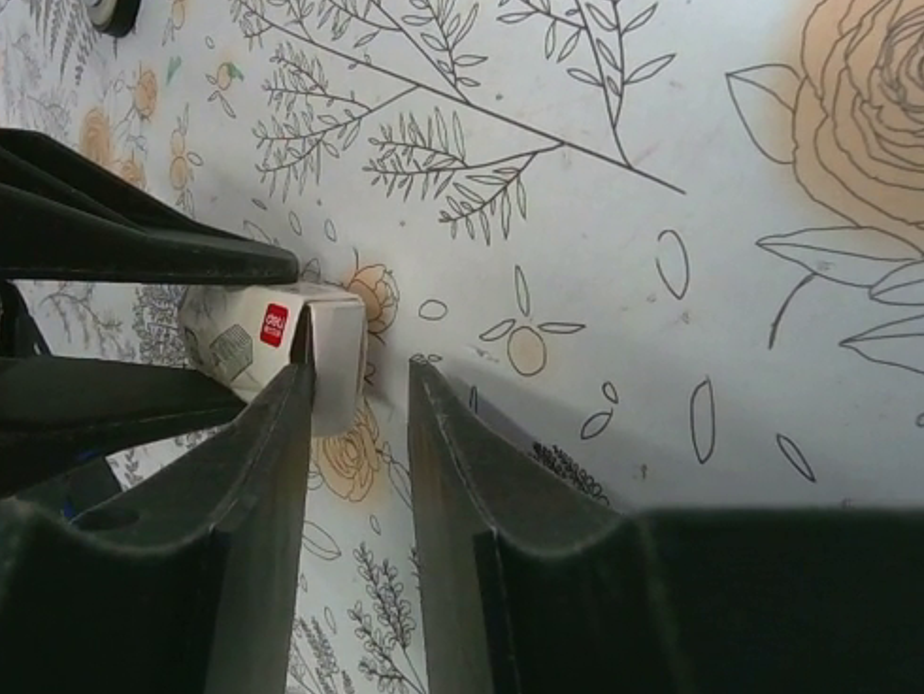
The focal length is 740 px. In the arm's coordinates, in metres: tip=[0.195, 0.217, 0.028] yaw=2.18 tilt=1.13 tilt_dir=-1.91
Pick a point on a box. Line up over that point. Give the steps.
Box: at (255, 330)
Where the gripper would land: (425, 369)
Error right in the image ≈ -0.025 m
Error up in the image ≈ 0.009 m
Image right, in the arm's axes = (cos(yaw), sin(yaw)) = (cos(2.18), sin(2.18)) = (-0.572, 0.820)
Image up, in the arm's axes = (-sin(yaw), cos(yaw)) = (-0.820, -0.572)
Move = error right × image right + error up × image up = -0.025 × (-0.572, 0.820) + 0.009 × (-0.820, -0.572) = (0.007, -0.026) m
New position = tip + move = (0.195, 0.217) + (0.007, -0.026) = (0.202, 0.191) m
Distance to move = √(0.007² + (-0.026)²) = 0.027 m
Lined up already (within 0.02 m)? 0.027 ≥ 0.02, so no
